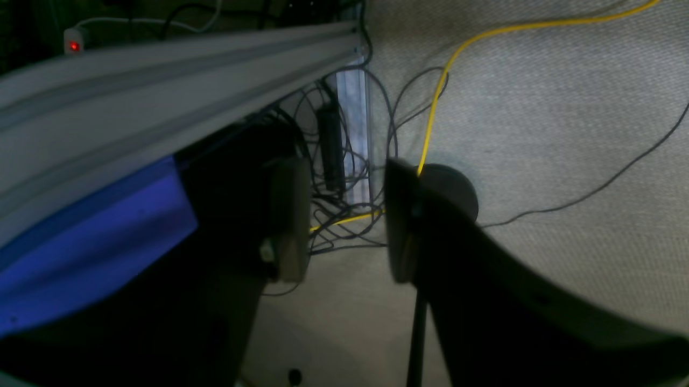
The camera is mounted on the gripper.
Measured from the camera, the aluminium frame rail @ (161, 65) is 15.4 cm away.
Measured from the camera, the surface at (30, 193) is 11.3 cm away.
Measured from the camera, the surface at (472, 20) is 41.7 cm away.
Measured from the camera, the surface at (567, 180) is 48.3 cm away.
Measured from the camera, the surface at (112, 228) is 13.0 cm away.
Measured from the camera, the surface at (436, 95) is 48.2 cm away.
